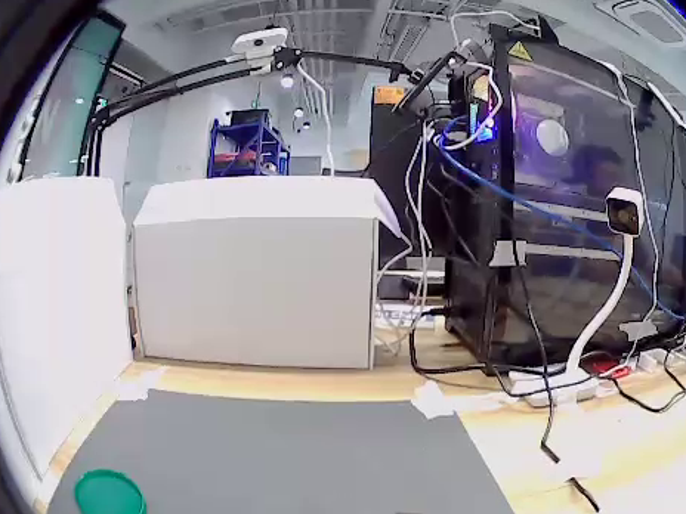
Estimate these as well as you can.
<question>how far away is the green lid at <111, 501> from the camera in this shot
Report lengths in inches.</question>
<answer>Approx. 7.8 inches</answer>
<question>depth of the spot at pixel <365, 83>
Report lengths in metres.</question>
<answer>Approx. 4.743 metres</answer>
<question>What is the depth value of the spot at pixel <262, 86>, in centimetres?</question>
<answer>Approx. 484.7 centimetres</answer>
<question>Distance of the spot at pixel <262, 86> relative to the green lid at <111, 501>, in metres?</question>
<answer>Approx. 5.344 metres</answer>
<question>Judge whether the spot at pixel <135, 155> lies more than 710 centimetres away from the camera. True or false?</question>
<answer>False</answer>
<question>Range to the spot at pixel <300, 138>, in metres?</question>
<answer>Approx. 4.961 metres</answer>
